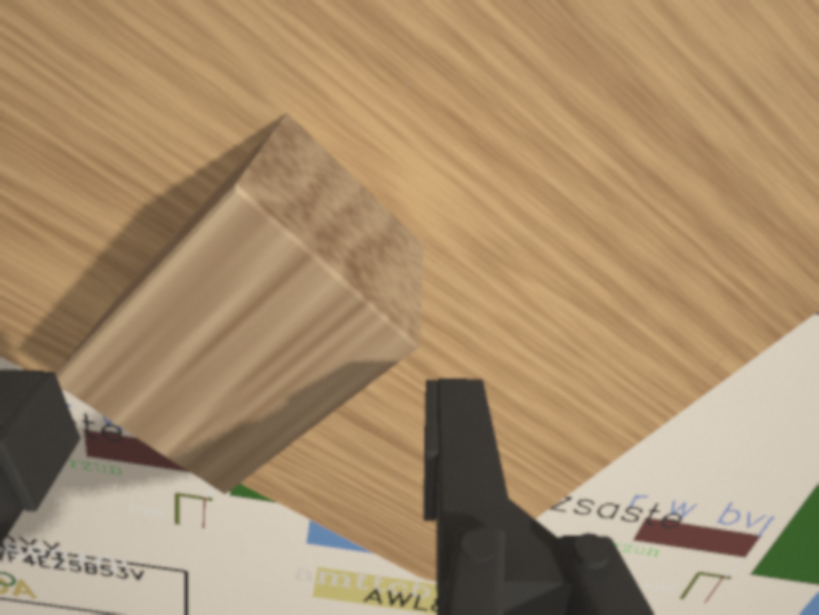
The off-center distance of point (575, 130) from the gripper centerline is 0.072 m right.
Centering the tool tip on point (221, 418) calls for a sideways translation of 0.013 m left.
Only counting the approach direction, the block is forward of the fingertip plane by 0.019 m.
